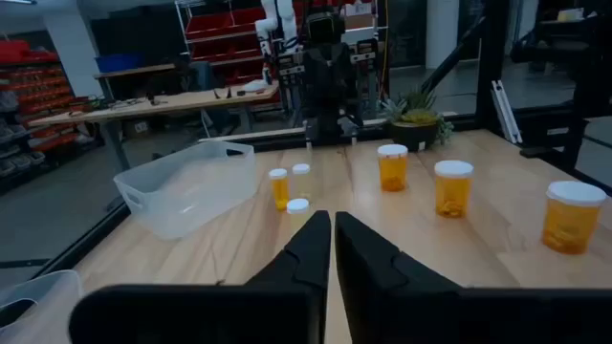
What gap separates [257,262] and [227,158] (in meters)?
0.29

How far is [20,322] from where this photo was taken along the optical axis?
27.9cm

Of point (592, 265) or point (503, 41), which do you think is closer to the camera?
point (592, 265)

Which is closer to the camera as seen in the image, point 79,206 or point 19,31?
point 79,206

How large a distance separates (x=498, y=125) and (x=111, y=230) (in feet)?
2.62

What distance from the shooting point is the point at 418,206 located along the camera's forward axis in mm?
448

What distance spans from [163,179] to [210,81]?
314.5 cm

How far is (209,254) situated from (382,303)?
1.240 ft

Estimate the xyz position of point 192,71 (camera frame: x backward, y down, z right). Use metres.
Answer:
(-3.369, -1.128, -1.265)

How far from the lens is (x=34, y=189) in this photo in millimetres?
3451

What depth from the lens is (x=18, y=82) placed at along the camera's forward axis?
4.01 meters

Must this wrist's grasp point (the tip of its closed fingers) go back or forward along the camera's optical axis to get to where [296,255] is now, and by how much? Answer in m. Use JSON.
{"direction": "back", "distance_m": 0.038}

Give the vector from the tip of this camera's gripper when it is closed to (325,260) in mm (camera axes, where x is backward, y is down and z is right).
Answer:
(37, 1, -6)

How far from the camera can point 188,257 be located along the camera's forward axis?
0.40 meters

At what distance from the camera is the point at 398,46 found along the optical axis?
5165 mm

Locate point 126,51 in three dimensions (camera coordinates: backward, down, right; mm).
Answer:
(-4875, -1960, -2890)

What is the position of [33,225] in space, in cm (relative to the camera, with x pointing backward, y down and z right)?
(-263.1, 44.5, -235.9)

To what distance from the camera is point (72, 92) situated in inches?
189.91

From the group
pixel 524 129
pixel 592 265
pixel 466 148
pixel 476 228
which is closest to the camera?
pixel 592 265

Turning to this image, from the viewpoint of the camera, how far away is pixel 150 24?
189.79 inches

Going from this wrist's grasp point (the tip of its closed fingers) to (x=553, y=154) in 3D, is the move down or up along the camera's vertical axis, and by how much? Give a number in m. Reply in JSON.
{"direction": "up", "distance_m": 0.054}

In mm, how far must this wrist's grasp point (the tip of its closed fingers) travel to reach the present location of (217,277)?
293

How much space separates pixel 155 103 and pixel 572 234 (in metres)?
2.78

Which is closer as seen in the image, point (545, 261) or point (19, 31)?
point (545, 261)

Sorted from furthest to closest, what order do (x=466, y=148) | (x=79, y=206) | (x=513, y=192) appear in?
(x=79, y=206)
(x=466, y=148)
(x=513, y=192)

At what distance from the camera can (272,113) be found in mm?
4084

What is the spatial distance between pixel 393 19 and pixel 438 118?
5.15 m
